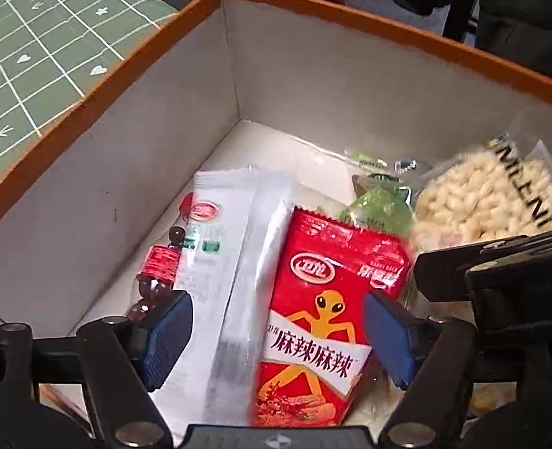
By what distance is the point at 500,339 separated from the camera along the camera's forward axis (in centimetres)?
9.8

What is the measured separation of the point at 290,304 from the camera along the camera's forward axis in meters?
0.211

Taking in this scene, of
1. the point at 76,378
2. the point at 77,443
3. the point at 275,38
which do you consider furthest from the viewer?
the point at 275,38

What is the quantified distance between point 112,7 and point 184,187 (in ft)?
0.886

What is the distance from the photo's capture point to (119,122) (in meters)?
0.217

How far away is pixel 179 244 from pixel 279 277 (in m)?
0.064

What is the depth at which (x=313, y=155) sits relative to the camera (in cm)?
31.2

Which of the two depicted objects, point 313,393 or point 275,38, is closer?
point 313,393

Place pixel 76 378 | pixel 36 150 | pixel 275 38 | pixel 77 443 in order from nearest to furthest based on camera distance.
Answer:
1. pixel 77 443
2. pixel 76 378
3. pixel 36 150
4. pixel 275 38

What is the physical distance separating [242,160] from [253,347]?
146 millimetres

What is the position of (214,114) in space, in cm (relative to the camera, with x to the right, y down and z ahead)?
(-4.1, -7.2, 29.8)

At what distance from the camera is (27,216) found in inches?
7.30

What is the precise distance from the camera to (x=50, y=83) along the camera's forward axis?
0.375 m

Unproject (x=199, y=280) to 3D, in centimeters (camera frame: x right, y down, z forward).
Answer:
(-3.8, 2.8, 22.6)

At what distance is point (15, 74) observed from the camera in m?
0.388

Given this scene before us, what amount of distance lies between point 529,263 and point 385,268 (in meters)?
0.111

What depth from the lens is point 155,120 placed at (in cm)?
24.3

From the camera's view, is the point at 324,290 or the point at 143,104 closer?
the point at 324,290

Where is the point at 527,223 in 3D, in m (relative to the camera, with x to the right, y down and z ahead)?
(0.106, 0.001, 0.176)

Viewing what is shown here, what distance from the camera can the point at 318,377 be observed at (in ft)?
0.651

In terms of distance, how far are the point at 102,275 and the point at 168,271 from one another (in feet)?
0.160

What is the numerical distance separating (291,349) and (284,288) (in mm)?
28

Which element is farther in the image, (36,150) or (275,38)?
(275,38)
